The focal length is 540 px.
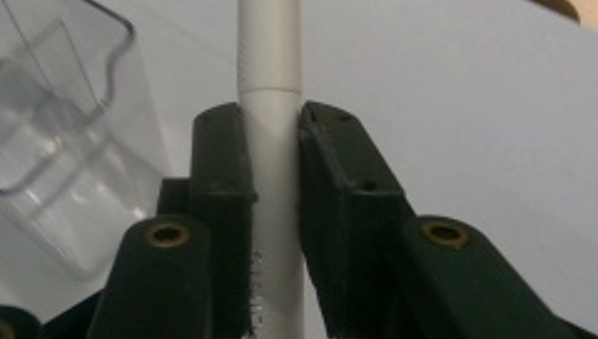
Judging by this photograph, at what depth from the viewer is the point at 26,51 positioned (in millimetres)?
172

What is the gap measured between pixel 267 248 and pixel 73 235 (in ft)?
0.48

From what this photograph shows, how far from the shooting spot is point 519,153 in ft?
0.85

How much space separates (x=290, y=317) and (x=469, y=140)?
18.6cm

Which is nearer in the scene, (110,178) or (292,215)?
(292,215)

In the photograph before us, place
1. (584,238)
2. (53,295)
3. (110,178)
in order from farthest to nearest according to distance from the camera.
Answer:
(584,238) → (53,295) → (110,178)

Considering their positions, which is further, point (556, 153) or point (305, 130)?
point (556, 153)

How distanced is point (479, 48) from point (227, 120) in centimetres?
22.2

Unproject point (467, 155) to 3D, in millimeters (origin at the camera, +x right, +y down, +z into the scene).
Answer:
(74, -7, 257)

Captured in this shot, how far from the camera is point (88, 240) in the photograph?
218 mm

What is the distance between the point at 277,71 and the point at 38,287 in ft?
0.54

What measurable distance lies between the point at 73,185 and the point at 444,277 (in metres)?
0.13

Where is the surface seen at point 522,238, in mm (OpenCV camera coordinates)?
(90, 27, 240)

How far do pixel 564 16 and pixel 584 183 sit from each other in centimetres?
12.5

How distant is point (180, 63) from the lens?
0.892 feet

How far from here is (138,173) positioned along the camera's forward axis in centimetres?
20.5

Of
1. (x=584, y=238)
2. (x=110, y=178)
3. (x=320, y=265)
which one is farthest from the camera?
(x=584, y=238)

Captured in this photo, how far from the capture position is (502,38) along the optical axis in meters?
0.29

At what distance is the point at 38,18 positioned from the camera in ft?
0.61

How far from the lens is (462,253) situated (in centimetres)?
7.2

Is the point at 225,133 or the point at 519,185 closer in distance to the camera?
the point at 225,133

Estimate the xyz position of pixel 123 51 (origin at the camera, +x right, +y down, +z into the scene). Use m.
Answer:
(-0.051, -0.034, 0.148)

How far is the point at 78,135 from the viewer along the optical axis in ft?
0.49
